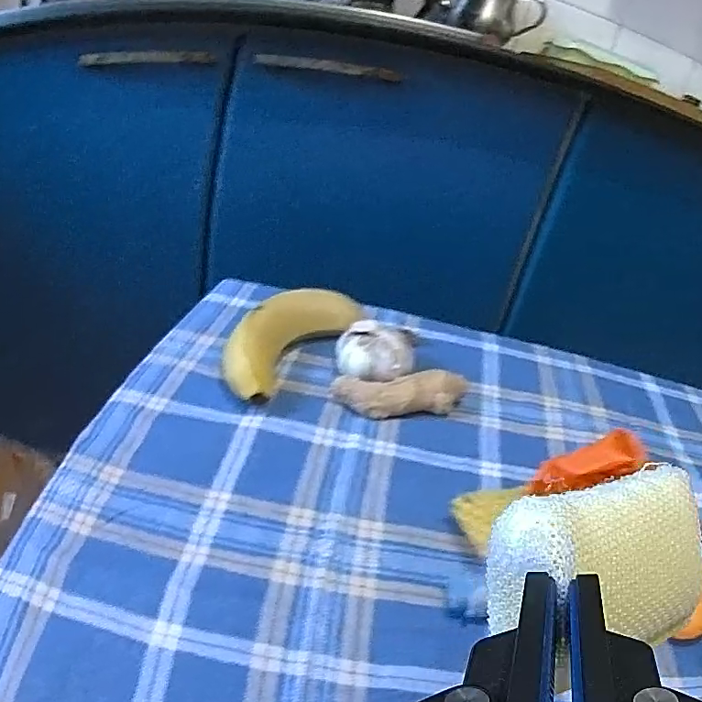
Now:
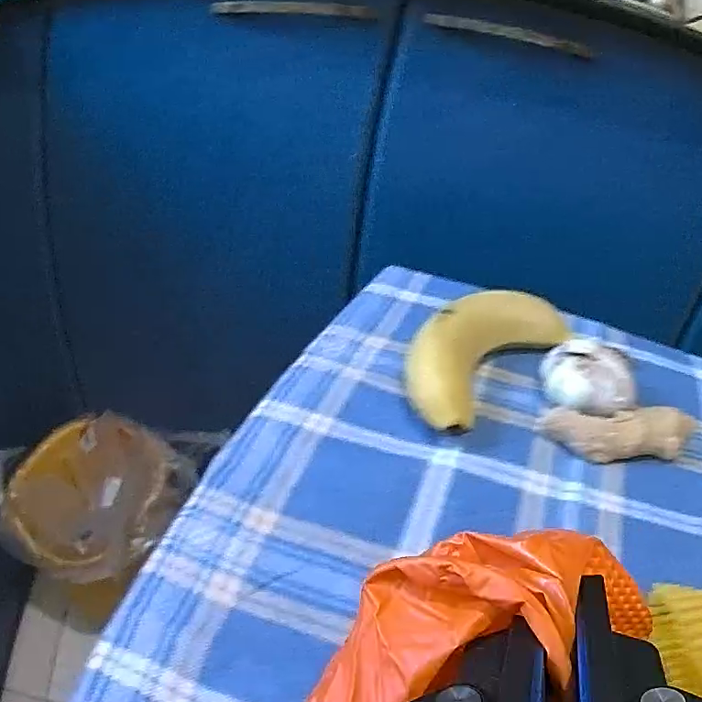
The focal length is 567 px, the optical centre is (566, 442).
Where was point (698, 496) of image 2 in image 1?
[469, 441]
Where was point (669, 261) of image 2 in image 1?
[482, 256]
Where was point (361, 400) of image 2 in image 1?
[191, 384]
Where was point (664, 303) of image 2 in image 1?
[480, 294]
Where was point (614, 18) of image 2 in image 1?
[419, 43]
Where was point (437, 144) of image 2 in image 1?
[268, 169]
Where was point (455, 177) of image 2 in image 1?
[284, 197]
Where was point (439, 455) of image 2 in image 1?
[246, 419]
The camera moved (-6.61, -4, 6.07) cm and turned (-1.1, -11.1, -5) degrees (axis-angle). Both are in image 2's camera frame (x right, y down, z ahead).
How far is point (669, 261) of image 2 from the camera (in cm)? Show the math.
Match in image 1: (482, 256)
Lens distortion: too large to triangulate
Depth ≈ 58.4 cm
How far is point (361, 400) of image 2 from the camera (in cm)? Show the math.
Match in image 1: (191, 384)
Lens distortion: too large to triangulate
Depth ≈ 28.7 cm
